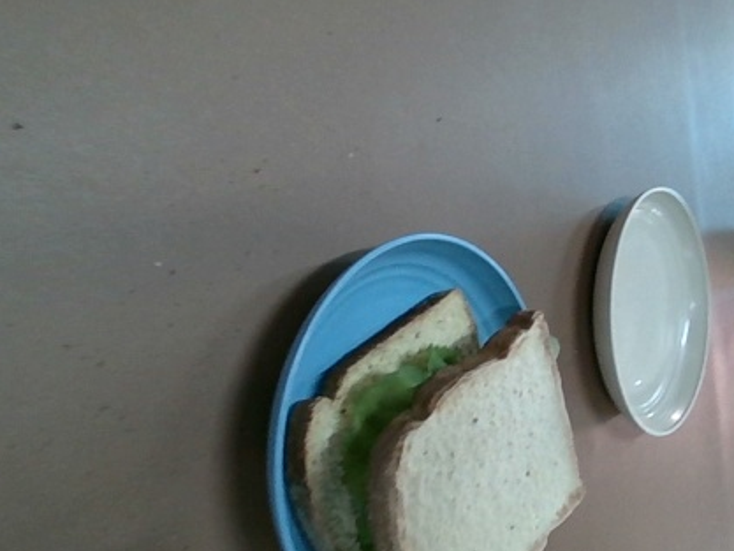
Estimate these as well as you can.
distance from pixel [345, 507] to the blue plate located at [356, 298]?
96mm.
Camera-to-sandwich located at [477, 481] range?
300mm.
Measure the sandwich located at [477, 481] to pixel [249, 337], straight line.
120mm.
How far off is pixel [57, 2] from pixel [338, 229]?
145mm.
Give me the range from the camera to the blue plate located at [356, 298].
324mm.
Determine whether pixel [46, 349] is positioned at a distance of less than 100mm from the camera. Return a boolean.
False
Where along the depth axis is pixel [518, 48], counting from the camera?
442mm.
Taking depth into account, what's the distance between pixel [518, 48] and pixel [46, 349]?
339mm.
